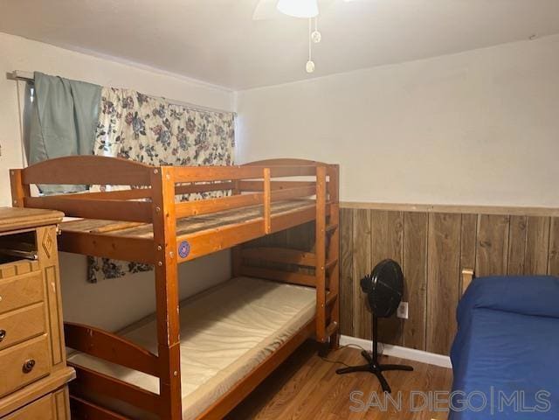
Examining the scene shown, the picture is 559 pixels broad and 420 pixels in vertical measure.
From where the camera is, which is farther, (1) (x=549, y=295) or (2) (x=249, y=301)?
(2) (x=249, y=301)

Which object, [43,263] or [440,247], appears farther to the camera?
[440,247]

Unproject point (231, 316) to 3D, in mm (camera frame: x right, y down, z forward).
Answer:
(-333, 729, 2551)

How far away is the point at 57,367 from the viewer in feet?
4.98

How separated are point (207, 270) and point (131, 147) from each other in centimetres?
122

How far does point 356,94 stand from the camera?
9.64 feet

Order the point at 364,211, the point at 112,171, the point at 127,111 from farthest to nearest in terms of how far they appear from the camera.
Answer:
1. the point at 364,211
2. the point at 127,111
3. the point at 112,171

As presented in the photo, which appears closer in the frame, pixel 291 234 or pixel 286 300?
pixel 286 300

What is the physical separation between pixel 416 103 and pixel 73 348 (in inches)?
103

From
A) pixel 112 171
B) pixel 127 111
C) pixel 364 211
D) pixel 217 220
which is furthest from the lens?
pixel 364 211

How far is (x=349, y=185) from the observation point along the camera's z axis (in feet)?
9.95

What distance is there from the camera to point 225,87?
3314mm

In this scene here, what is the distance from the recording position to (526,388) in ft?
4.73

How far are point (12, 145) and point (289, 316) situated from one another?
75.1 inches

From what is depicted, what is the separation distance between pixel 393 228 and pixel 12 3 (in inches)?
103

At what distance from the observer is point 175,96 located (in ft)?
9.43

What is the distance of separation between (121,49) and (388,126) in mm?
1913

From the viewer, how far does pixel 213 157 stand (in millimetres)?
3225

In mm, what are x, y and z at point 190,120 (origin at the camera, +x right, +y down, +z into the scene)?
(-704, -711, 2951)

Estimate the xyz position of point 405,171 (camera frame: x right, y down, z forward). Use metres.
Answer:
(0.95, -0.29, 2.80)

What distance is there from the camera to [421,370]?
2.74 meters

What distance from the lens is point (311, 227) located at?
3229 millimetres

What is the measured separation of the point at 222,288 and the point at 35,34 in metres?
2.12
